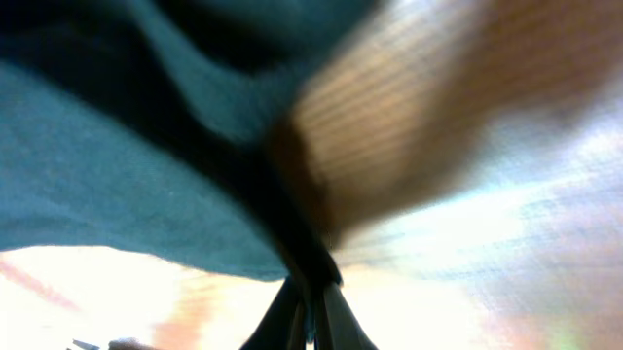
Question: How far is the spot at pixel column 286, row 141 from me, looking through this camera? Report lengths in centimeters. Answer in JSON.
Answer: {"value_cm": 8}

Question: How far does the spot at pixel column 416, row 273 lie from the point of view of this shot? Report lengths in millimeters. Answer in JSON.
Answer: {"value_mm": 102}

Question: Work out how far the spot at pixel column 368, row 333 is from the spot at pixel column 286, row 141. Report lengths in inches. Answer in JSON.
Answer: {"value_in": 4}

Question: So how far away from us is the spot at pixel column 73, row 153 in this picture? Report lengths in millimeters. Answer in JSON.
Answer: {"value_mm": 120}

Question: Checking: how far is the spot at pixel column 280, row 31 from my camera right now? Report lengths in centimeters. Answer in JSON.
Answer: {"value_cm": 6}

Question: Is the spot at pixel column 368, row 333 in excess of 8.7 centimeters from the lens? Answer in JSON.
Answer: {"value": true}

